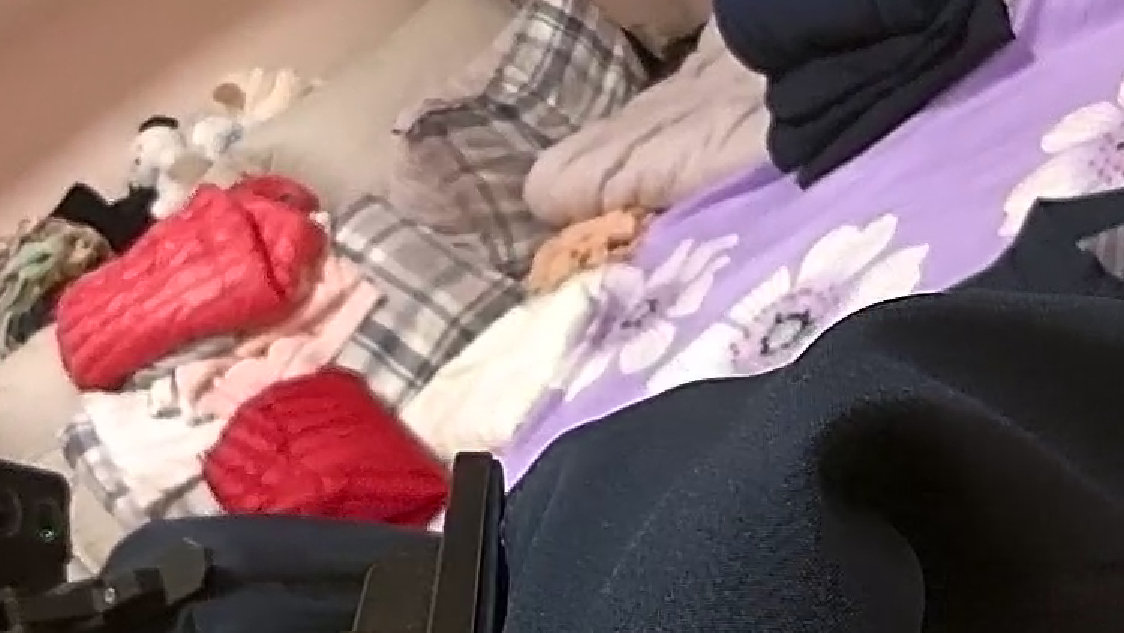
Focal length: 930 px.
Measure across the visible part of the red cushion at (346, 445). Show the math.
Physical size: about 22.9 cm
Endpoints: (219, 437), (427, 451)
Size in the image = sqrt((427 - 219)^2 + (451 - 437)^2) = 208 px
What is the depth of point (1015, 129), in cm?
69.2
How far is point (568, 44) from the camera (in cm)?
163.0
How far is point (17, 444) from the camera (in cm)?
125.9
